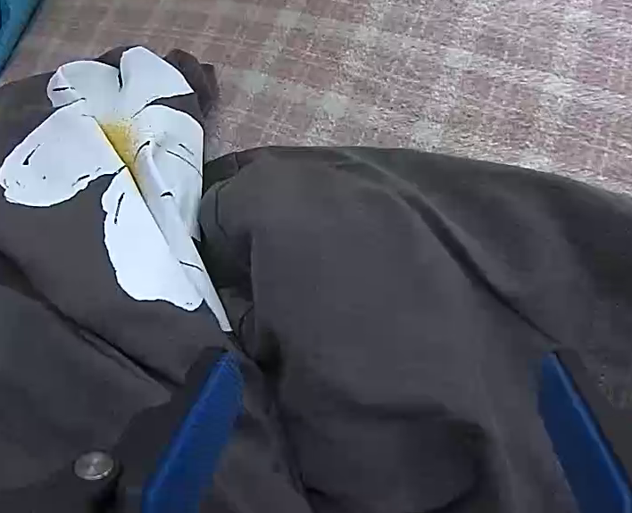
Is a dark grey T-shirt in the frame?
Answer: yes
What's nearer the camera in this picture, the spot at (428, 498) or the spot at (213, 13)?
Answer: the spot at (428, 498)
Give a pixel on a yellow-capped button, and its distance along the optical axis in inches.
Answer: I can't find the yellow-capped button in this picture.
